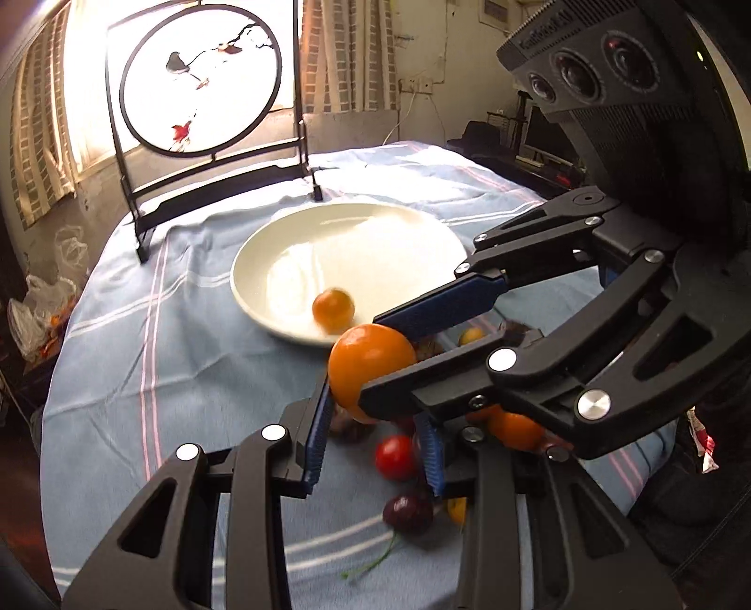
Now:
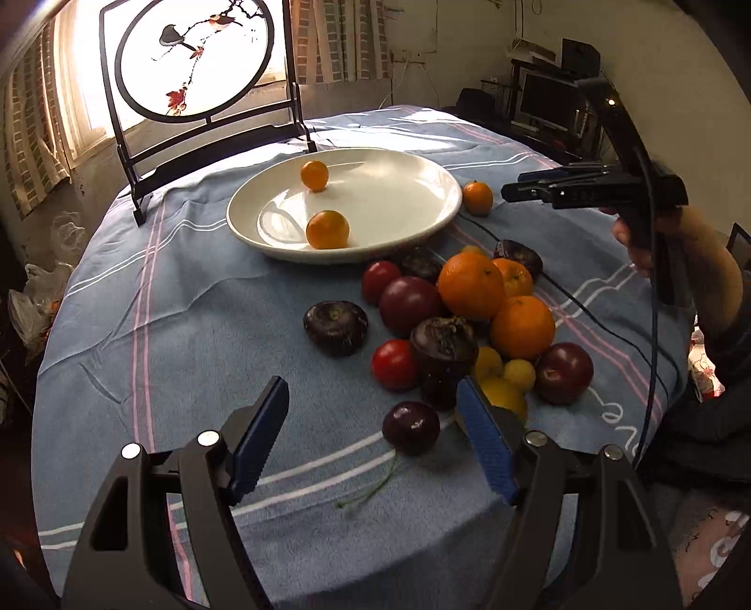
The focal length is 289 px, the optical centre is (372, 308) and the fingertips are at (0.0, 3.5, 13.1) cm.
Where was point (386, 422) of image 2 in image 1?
[386, 510]
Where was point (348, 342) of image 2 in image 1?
[353, 434]
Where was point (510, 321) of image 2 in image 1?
[505, 420]
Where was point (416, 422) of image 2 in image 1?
[413, 514]
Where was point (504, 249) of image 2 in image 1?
[506, 332]
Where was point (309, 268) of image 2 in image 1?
[314, 350]
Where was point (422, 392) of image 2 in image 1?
[419, 482]
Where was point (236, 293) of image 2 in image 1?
[242, 368]
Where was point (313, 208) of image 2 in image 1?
[317, 272]
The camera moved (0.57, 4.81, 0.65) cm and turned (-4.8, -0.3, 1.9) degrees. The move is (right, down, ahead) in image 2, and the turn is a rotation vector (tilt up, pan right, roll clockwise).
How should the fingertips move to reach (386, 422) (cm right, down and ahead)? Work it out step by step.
Match in image 1: (386, 510)
Lens distortion: too large to triangulate
Depth by eye: about 14.2 cm
Right of the camera: about 0.7 cm
Down from the camera: about 6.0 cm
From the fingertips = (right, down, depth) - fingertips = (0.7, 6.0, 14.2) - (0.0, 3.5, 13.1) = (0.7, 2.5, 1.1) cm
Between the fingers? no
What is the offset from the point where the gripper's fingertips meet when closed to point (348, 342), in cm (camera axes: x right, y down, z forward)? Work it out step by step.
Match in image 1: (353, 434)
Lens distortion: too large to triangulate
Depth by eye: about 17.8 cm
Right of the camera = (x - centre x) * depth / focal length = (348 - 372) * 17.8 / 289 = -1.5 cm
Down from the camera = (y - centre y) * depth / focal length = (342 - 308) * 17.8 / 289 = 2.1 cm
From the fingertips = (right, down, depth) - fingertips = (-1.5, 2.1, 17.8) - (0.0, 3.5, 13.1) = (-1.5, -1.4, 4.7) cm
Between the fingers? no
